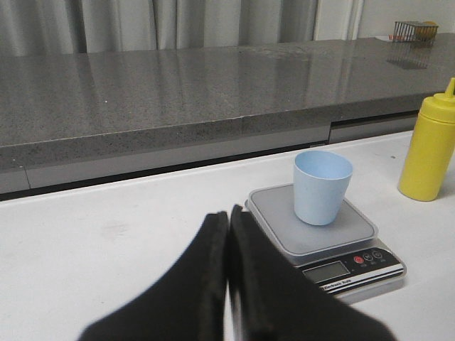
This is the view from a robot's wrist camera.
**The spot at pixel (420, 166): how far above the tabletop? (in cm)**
Its height is 6.6cm.

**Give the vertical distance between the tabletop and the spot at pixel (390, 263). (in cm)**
It's 2.1cm up.

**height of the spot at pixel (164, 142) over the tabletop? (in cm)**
It's 6.4cm up.

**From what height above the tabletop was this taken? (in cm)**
The camera is at 34.7cm.

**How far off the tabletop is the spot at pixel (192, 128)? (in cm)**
It's 8.4cm up.

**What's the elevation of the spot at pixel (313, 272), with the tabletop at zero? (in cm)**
It's 2.0cm up.

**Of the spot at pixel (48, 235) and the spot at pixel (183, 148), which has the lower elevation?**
It's the spot at pixel (48, 235).

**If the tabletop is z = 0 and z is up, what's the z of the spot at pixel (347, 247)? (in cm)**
Its height is 2.7cm.

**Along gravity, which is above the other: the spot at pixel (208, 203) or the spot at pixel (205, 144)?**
The spot at pixel (205, 144) is higher.

